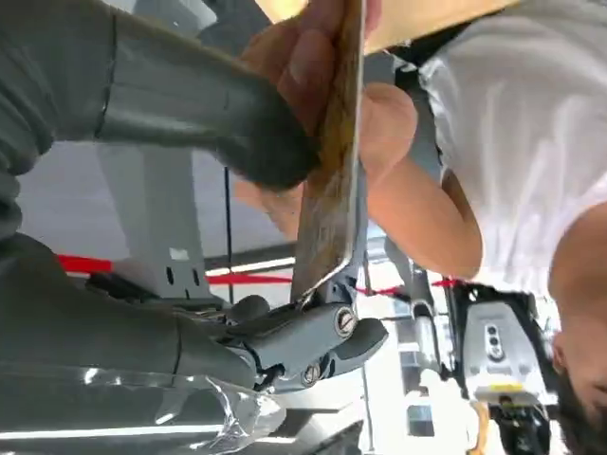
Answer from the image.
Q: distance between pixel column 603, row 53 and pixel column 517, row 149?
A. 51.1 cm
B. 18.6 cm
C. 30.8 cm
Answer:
B
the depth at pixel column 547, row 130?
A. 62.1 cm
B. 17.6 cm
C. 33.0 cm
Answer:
A
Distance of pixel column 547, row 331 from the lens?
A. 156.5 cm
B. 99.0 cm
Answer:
A
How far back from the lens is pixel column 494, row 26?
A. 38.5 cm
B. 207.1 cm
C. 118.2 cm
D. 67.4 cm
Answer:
D
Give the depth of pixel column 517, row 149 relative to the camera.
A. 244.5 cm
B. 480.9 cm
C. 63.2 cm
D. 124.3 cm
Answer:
C
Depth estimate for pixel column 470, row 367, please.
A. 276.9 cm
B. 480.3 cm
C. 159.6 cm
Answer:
C
